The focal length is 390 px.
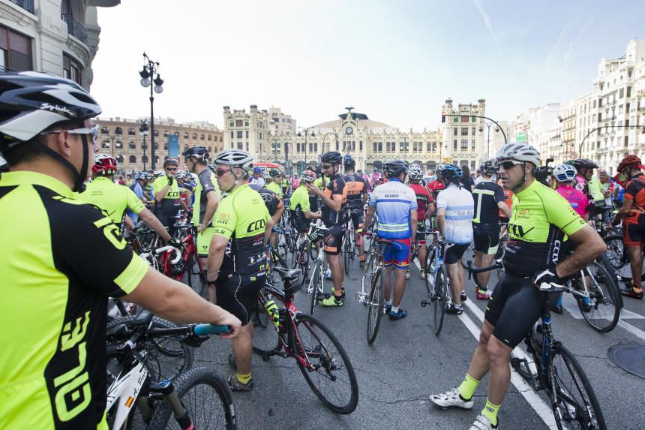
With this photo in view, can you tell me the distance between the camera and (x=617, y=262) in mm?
8317

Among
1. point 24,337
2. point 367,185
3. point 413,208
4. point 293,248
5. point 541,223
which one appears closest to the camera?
point 24,337

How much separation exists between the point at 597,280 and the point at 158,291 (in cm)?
665

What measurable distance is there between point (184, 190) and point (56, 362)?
32.9 feet

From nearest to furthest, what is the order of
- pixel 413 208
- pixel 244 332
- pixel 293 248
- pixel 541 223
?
pixel 541 223 < pixel 244 332 < pixel 413 208 < pixel 293 248

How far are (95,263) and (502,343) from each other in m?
3.03

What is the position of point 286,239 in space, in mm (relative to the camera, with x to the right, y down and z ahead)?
(-897, 621, 9734)

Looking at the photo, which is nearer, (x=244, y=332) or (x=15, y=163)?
(x=15, y=163)

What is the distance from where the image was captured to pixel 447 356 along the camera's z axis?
15.5ft

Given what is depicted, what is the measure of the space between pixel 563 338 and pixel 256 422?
4.15 metres

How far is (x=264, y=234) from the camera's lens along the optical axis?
166 inches

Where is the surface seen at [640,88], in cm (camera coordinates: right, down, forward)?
(5449, -2170, 6699)

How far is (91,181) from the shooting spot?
5.41 metres

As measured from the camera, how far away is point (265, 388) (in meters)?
4.05

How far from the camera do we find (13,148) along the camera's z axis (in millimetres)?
1373

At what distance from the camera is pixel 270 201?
6.65m

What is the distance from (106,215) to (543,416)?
387 centimetres

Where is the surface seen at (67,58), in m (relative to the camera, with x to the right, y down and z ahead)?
(-13.00, -7.99, 19.78)

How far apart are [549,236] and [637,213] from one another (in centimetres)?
476

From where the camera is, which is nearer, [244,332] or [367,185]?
[244,332]

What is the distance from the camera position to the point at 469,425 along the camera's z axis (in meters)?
3.42

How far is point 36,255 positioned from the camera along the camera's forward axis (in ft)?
3.96

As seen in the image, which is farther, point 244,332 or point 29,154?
point 244,332
